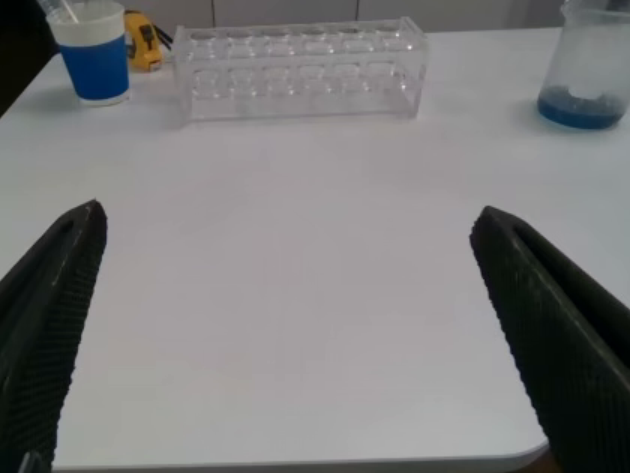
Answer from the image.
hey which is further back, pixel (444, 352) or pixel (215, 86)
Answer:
Pixel (215, 86)
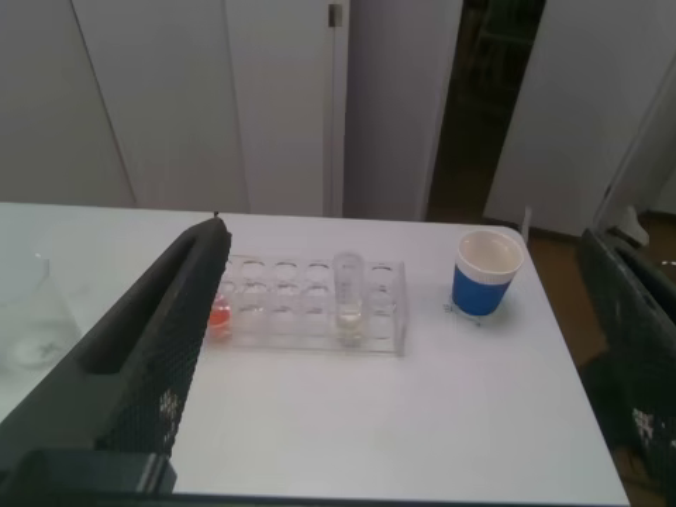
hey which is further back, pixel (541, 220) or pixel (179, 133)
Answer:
Pixel (541, 220)
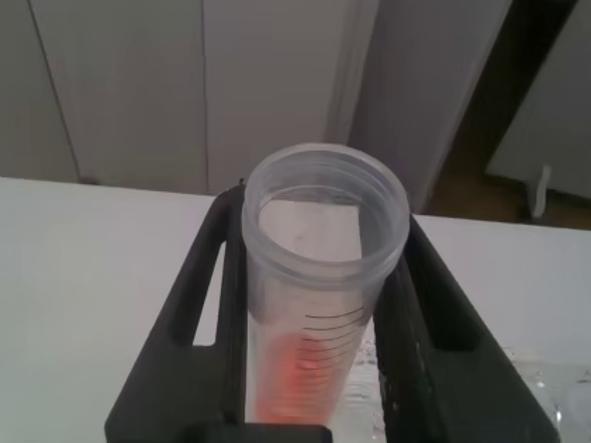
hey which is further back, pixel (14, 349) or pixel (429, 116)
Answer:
Pixel (429, 116)
